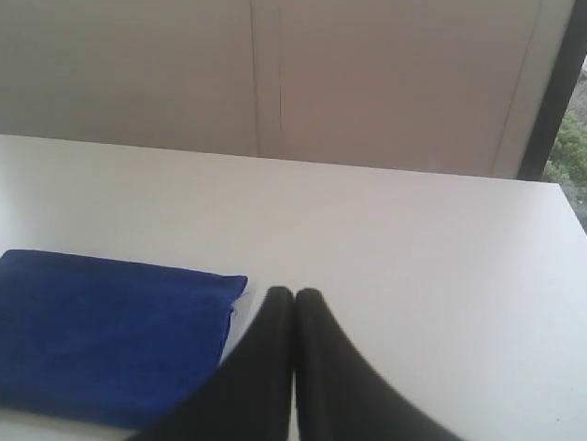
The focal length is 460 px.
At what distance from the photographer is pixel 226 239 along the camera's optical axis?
0.590 metres

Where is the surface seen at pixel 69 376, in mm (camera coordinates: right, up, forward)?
(-203, -142, 427)

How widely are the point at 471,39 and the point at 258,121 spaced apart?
43.1 cm

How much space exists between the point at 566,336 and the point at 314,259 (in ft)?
0.893

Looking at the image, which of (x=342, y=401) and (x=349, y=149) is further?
(x=349, y=149)

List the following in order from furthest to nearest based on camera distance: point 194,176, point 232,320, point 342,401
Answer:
point 194,176 > point 232,320 > point 342,401

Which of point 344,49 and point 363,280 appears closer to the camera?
point 363,280

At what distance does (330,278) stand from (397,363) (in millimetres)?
125

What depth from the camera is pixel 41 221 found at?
0.622 metres

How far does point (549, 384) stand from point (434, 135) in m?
0.617

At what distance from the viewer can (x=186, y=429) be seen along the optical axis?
0.061 m

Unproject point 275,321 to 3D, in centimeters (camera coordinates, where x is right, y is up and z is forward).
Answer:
(-0.4, -2.1, 9.6)

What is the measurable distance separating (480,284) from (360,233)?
0.505 feet

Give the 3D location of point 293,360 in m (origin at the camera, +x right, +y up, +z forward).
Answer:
(0.000, -0.029, 0.098)

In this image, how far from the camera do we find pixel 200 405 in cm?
6.8

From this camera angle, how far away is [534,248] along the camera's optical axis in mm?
574

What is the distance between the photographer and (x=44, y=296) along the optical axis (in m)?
0.509

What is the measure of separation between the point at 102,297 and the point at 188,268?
97 millimetres

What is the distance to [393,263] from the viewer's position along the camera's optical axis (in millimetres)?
555

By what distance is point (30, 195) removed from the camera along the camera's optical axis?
26.48 inches

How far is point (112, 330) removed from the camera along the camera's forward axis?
0.468 meters

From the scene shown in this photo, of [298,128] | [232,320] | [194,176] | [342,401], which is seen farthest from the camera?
[298,128]

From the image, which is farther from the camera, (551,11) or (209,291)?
(551,11)
